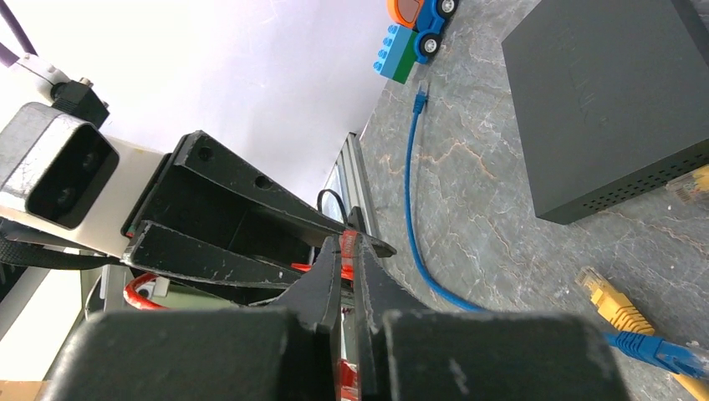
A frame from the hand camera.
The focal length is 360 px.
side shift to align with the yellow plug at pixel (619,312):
right 13.3 centimeters
